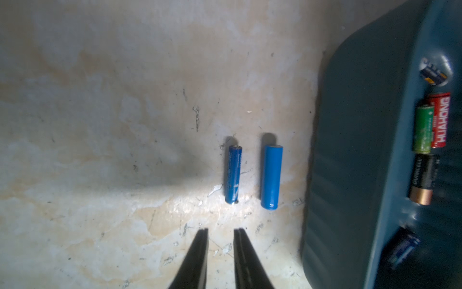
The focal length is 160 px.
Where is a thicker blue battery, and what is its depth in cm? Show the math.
Pixel: (273, 151)
Edges: (268, 209), (274, 145)
Apparent span = sqrt((274 - 268)^2 + (209 - 145)^2) = 64 px
Actual span: about 4.9 cm
Distance from the camera = focal length * actual span / apparent span = 160 * 4.9 / 64 = 12.2 cm
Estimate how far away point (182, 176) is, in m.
0.123
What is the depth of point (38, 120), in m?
0.100
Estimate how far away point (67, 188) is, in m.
0.109
